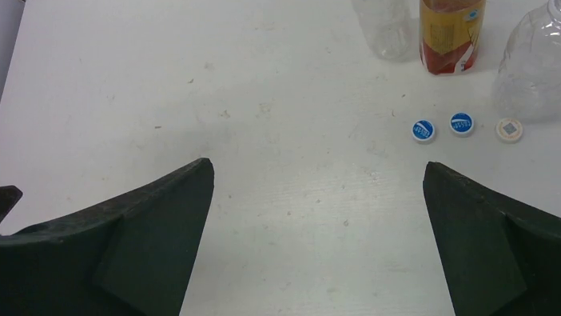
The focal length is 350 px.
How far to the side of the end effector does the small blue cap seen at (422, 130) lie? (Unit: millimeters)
126 mm right
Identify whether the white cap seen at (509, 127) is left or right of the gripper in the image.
right
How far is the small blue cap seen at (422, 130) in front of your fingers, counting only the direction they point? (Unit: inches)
7.5 in
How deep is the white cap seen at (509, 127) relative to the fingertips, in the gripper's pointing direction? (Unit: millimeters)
180 mm
